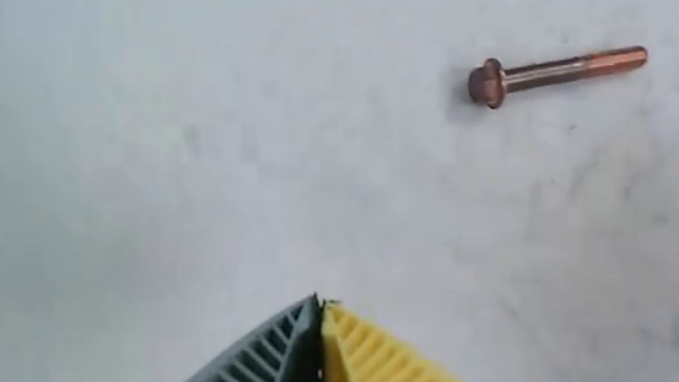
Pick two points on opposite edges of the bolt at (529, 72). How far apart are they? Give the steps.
Physical span ≈ 6.7 cm
Edge pixels: (467, 90), (614, 49)
Span in the image = √((614 − 467)² + (90 − 49)²) = 153 px
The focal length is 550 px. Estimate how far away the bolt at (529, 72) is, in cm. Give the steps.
Distance = focal length × physical span ÷ span in the image = 550 × 6.7 ÷ 153 = 24.1 cm
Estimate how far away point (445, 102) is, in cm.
23.9
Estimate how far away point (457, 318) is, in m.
0.222
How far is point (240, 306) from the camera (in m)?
0.221
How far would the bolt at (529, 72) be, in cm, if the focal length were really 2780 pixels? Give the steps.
Distance = focal length × physical span ÷ span in the image = 2780 × 6.7 ÷ 153 = 121.7 cm
